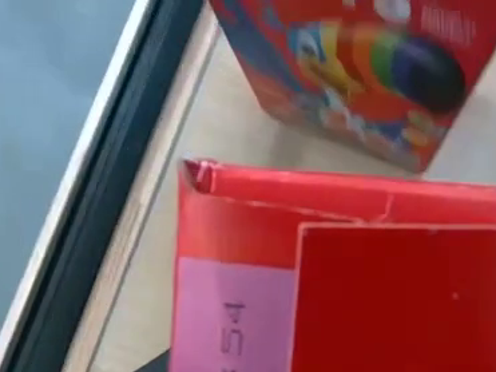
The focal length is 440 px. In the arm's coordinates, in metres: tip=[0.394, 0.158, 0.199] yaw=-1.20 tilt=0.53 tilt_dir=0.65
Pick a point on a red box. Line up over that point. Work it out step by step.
Red box: pixel (396, 303)
Going straight down, the gripper lands at: (342, 320)
Error right in the image: about 0.011 m
Error up in the image: about 0.002 m
Image right, in the arm's axes = (cos(yaw), sin(yaw)) = (cos(-1.20), sin(-1.20)) = (0.362, -0.932)
Image up, in the arm's axes = (-sin(yaw), cos(yaw)) = (0.932, 0.362)
Move = error right * image right + error up * image up = 0.011 * (0.362, -0.932) + 0.002 * (0.932, 0.362) = (0.006, -0.010) m
New position = tip + move = (0.394, 0.158) + (0.006, -0.010) = (0.400, 0.148) m
Length of the move = sqrt(0.006^2 + (-0.010)^2) = 0.012 m
Lined up to begin with (within 0.02 m)? 0.012 < 0.02, so yes
